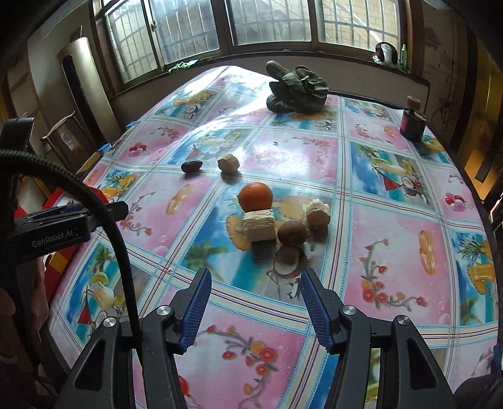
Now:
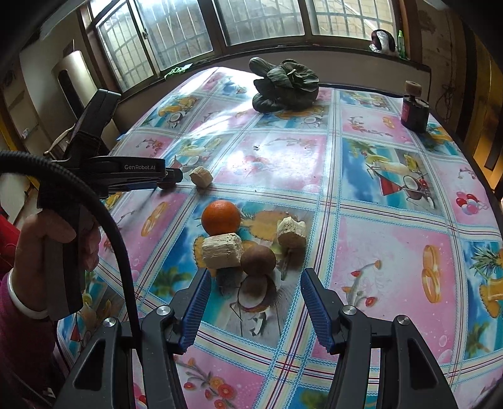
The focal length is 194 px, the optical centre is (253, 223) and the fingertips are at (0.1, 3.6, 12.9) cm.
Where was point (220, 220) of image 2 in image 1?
[259, 198]
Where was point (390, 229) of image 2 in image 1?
[393, 216]
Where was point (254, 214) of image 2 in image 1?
[281, 197]
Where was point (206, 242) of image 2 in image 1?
[247, 216]
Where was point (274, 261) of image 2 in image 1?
[307, 234]
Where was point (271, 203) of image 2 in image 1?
[295, 189]
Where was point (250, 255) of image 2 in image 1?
[286, 228]
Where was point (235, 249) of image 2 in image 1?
[274, 223]
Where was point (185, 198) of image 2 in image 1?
[212, 181]
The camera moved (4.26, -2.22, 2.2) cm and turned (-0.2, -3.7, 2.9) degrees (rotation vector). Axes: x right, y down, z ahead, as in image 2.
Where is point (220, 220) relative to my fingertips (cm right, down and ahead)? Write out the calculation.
Same point in image 1: (259, 198)
Lens distortion: small
With the camera's turn undone = (259, 198) rotated by (0.2, 3.7, -2.9) degrees = (270, 197)
Shift in x = 270 − 220 = 50 px
Pixels from centre = 270 − 253 = 17 px
Depth = (focal length × move right − pixels from centre × move ahead) ÷ shift = (194 × 4.26 − 17 × 2.2) ÷ 50 = (826.44 − 37.4) ÷ 50 = 789.04 ÷ 50 = 15.8 cm
Right of the camera = (x − centre x) × depth ÷ focal length = (220 − 253) × 15.8 ÷ 194 = -2.7 cm
Down from the camera = (y − centre y) × depth ÷ focal length = (220 − 223) × 15.8 ÷ 194 = -0.2 cm
From the fingertips = (right, down, depth) − fingertips = (-2.7, -0.2, 15.8) − (0.1, 3.6, 12.9) = (-2.8, -3.8, 2.9) cm
Between the fingers? no
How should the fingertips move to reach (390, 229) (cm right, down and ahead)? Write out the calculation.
Same point in image 1: (393, 216)
Lens distortion: too large to triangulate
Estimated depth ≈ 14.5 cm
Right of the camera ≈ 12.6 cm
Down from the camera ≈ 0.5 cm
From the fingertips = (right, down, depth) − fingertips = (12.6, 0.5, 14.5) − (0.1, 3.6, 12.9) = (12.5, -3.1, 1.6) cm
Between the fingers? no
